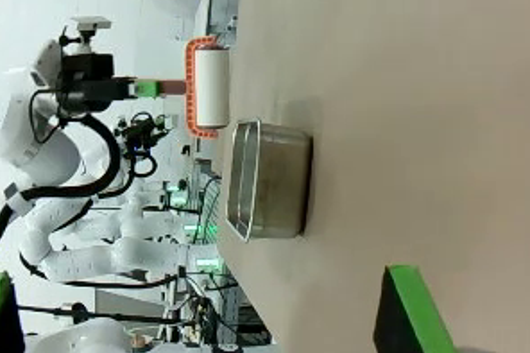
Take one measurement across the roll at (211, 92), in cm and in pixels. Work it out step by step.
Actual size ≈ 9.9 cm
Edges: (211, 49), (211, 126)
Apparent size = 126 - 49 = 77 px
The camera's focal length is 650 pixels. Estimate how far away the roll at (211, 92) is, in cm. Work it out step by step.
Distance = focal length · actual size / apparent size = 650 · 9.9 / 77 = 83.6 cm
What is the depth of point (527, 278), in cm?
25.7
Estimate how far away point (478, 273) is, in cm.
29.8
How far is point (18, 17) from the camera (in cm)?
474.0
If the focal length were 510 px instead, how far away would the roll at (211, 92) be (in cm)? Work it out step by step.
Distance = focal length · actual size / apparent size = 510 · 9.9 / 77 = 65.6 cm
